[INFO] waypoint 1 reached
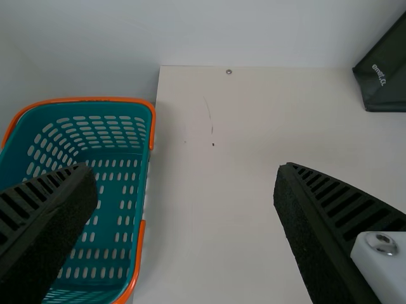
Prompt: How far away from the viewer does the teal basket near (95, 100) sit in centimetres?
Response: 52.3 cm.

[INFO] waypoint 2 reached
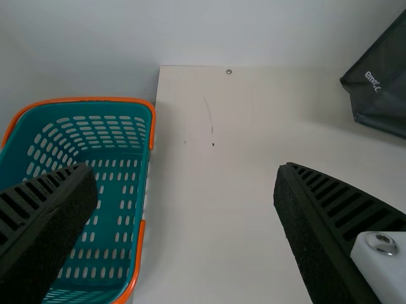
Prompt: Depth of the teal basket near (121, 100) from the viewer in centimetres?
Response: 51.9 cm.

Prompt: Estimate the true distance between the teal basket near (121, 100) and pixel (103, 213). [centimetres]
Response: 27.7 cm.

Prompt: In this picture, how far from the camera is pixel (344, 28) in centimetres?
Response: 52.8 cm.

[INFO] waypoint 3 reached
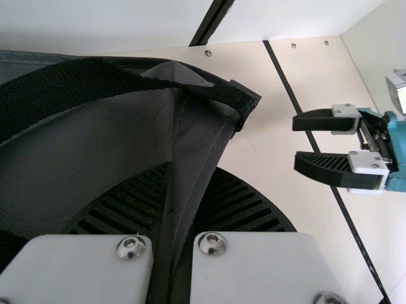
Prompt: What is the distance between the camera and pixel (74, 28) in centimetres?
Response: 32.8 cm.

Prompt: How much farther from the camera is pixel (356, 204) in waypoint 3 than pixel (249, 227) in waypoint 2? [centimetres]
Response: 10.5 cm.

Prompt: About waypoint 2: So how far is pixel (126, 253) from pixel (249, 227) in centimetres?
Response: 28.6 cm.

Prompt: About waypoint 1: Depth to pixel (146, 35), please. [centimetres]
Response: 54.5 cm.

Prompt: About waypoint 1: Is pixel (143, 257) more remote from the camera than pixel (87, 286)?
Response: No.

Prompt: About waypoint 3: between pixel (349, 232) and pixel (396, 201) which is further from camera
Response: Pixel (396, 201).

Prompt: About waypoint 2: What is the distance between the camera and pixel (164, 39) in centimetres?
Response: 55.3 cm.

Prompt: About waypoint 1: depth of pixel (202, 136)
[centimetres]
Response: 52.6 cm.

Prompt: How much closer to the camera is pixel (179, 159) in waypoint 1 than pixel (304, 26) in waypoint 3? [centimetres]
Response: 8.5 cm.

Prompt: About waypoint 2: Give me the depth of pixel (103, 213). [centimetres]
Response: 59.2 cm.

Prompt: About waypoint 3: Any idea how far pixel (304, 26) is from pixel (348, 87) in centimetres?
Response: 21.1 cm.

